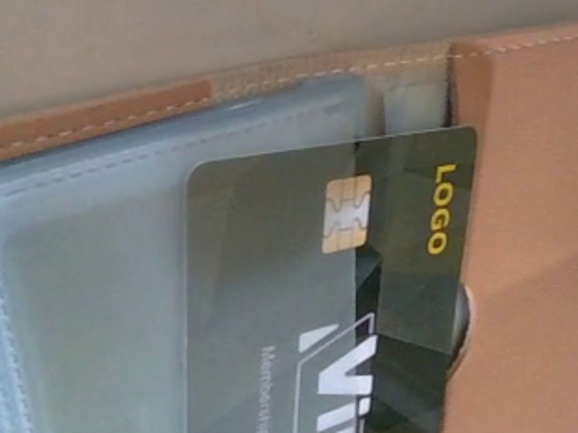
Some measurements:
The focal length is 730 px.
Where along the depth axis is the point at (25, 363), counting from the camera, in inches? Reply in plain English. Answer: From the look of it, the point at (25, 363) is 3.2 in from the camera.
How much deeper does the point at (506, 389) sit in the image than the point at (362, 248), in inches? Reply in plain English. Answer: Measured from the camera, the point at (506, 389) sits behind the point at (362, 248) by 1.6 in.
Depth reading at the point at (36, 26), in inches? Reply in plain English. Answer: The point at (36, 26) appears at a camera distance of 3.3 in.
